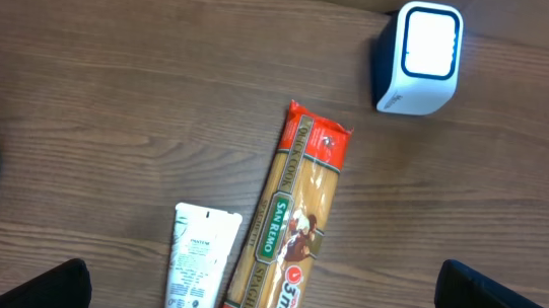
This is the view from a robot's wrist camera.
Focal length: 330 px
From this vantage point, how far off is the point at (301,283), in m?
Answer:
Somewhere near 0.345 metres.
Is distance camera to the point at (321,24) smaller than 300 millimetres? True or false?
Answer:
False.
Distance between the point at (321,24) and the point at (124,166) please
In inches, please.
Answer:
Straight line: 13.3 inches.
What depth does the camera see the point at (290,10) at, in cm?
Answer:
Roughly 48.9 centimetres from the viewpoint.
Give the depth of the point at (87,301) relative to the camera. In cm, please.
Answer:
About 9.2 centimetres.
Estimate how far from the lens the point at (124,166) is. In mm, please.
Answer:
I'd say 382 millimetres.
